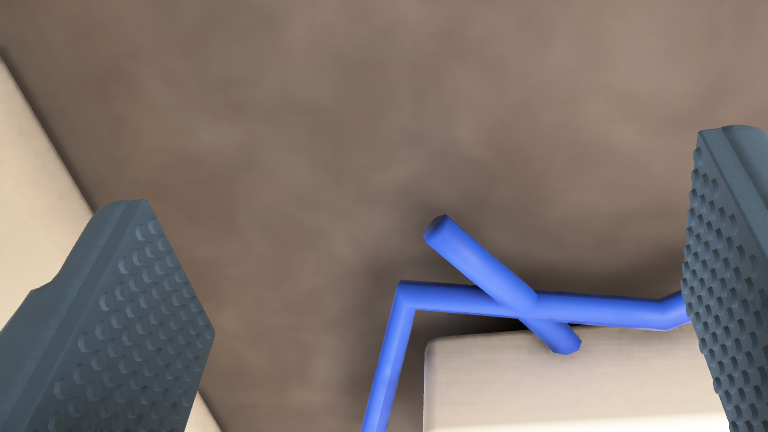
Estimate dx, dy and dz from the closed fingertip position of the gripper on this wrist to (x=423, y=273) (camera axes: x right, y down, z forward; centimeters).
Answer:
(1.4, 2.5, 24.4)

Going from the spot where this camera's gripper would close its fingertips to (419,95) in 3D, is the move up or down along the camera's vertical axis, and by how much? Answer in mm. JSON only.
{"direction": "up", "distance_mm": 59}

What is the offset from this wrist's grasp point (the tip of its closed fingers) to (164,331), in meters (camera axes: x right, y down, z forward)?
(-0.047, 0.015, -0.004)

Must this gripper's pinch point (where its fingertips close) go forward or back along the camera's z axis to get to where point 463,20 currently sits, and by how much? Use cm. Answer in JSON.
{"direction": "forward", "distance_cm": 15.2}

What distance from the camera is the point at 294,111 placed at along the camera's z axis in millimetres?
316

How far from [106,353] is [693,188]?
0.327 feet

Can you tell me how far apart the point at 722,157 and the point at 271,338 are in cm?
34.5

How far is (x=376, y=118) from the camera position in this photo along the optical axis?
31.5 cm

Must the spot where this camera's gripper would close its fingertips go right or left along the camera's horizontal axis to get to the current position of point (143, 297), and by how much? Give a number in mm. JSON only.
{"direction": "left", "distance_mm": 49}

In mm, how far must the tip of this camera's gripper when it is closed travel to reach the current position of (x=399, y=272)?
246

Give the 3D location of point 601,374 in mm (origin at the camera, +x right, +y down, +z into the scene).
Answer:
(105, 76, 336)

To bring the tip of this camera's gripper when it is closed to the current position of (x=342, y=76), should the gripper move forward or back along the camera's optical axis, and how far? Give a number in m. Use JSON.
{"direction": "forward", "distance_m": 0.172}

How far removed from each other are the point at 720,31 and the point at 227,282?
27.2 cm

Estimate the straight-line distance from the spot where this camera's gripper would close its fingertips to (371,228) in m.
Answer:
0.227

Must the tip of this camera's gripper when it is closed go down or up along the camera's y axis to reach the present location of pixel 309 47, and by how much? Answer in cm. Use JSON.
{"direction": "up", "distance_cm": 7.7}

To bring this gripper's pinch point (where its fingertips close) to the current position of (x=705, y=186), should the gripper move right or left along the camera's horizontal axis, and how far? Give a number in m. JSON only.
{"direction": "right", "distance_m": 0.043}

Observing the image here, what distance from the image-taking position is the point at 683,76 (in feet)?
0.960

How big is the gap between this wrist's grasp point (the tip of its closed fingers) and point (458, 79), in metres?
0.183

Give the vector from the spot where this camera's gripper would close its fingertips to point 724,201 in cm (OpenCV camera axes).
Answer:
(4.3, -0.8, -3.0)

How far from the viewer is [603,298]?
1.097ft
